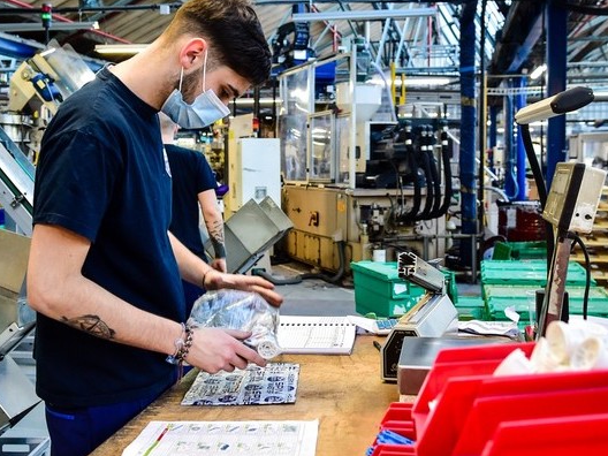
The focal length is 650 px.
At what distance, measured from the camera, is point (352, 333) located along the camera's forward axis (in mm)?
2230

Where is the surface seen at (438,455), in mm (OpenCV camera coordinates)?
(184, 313, 910)

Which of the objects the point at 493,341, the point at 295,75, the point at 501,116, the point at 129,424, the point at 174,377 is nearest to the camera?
the point at 129,424

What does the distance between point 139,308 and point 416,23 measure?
16.3 m

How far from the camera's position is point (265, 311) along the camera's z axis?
1.82 metres

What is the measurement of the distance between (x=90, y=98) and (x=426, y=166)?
535cm

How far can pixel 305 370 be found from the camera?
1.88 metres

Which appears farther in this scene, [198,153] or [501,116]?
[501,116]

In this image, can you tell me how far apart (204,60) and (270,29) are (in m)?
11.7

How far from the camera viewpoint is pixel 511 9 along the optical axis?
8374 mm

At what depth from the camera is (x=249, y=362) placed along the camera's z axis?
5.07 feet

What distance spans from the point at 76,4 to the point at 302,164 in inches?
142

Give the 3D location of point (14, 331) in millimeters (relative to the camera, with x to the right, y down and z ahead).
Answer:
(-1000, 356, 2216)

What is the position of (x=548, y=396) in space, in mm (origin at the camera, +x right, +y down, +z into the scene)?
(309, 213, 840)

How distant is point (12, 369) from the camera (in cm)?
242

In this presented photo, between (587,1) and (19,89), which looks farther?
(587,1)

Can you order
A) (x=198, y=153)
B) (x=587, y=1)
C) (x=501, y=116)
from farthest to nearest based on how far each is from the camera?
(x=501, y=116) → (x=587, y=1) → (x=198, y=153)

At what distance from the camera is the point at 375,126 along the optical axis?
25.2ft

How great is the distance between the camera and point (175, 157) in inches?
134

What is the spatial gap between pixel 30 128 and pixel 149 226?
10.5 feet

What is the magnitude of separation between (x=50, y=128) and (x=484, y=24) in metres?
6.70

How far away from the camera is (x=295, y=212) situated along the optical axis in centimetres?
850

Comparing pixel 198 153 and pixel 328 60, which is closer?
pixel 198 153
